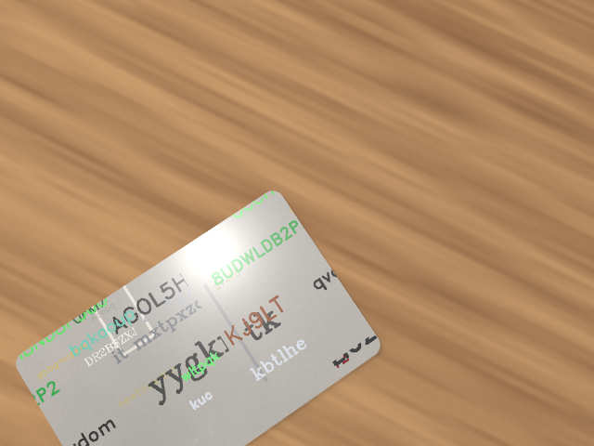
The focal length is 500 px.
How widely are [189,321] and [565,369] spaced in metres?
0.104

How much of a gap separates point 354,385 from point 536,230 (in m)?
0.068

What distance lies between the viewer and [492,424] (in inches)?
5.34

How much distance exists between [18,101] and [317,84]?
0.087 metres

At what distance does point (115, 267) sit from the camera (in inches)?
5.49

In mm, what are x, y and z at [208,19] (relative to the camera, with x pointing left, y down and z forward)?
(26, -60, 148)

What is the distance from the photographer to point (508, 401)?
0.448 ft

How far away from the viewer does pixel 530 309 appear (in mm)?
139

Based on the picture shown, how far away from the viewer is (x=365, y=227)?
0.141 meters

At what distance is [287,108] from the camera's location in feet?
0.476

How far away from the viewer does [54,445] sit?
13.4 centimetres

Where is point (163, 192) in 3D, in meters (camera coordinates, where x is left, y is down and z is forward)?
(0.038, -0.009, 0.142)

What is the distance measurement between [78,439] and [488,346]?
114 mm

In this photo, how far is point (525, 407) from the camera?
5.37 inches
